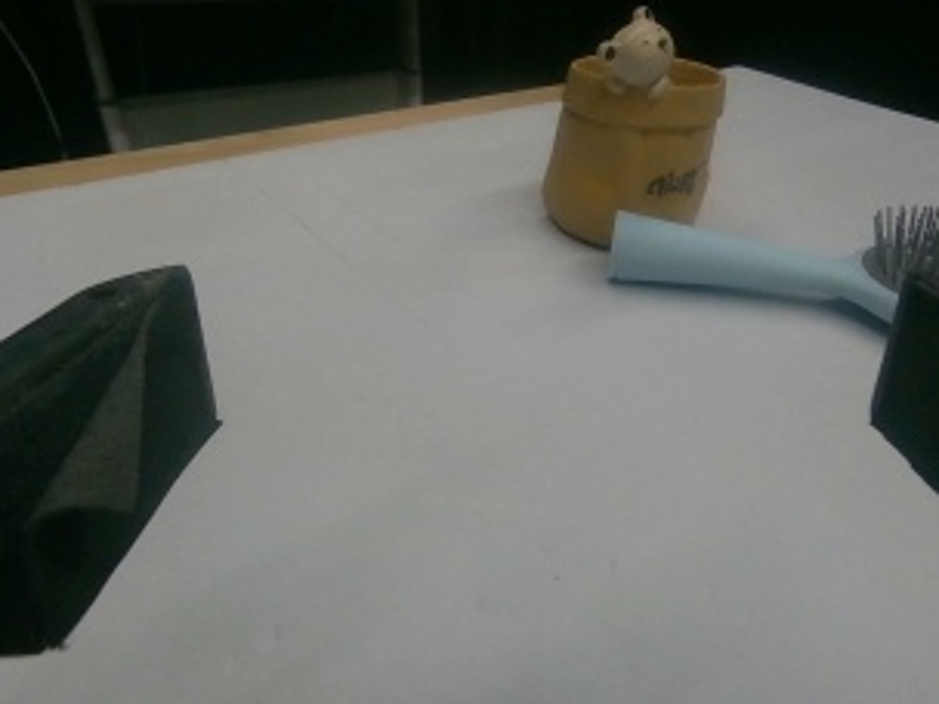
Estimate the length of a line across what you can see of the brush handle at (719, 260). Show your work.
Physical size ≈ 15.8 cm
Edge pixels: (611, 244), (880, 284)
Size in pixels = √((880 - 611)² + (284 - 244)²) = 272 px
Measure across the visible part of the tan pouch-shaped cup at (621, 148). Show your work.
Physical size ≈ 10.1 cm
Edge pixels: (557, 135), (708, 166)
Size in pixels = √((708 - 557)² + (166 - 135)²) = 154 px
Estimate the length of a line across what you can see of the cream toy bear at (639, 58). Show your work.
Physical size ≈ 4.5 cm
Edge pixels: (610, 88), (667, 32)
Size in pixels = √((667 - 610)² + (88 - 32)²) = 80 px
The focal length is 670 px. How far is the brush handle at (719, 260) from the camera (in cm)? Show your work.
Distance from the camera = focal length × physical size / size in pixels = 670 × 15.8 / 272 = 38.9 cm
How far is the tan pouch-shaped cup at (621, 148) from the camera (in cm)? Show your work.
Distance from the camera = focal length × physical size / size in pixels = 670 × 10.1 / 154 = 43.9 cm
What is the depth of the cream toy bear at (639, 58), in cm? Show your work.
Distance from the camera = focal length × physical size / size in pixels = 670 × 4.5 / 80 = 37.7 cm
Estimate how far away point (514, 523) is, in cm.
26.0
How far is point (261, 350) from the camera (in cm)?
34.2
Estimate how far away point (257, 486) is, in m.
0.27
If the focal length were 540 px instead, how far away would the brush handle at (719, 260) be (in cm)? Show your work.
Distance from the camera = focal length × physical size / size in pixels = 540 × 15.8 / 272 = 31.4 cm
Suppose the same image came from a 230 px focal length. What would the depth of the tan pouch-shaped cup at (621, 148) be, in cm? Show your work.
Distance from the camera = focal length × physical size / size in pixels = 230 × 10.1 / 154 = 15.1 cm
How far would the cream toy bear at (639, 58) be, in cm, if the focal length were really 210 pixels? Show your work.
Distance from the camera = focal length × physical size / size in pixels = 210 × 4.5 / 80 = 11.8 cm
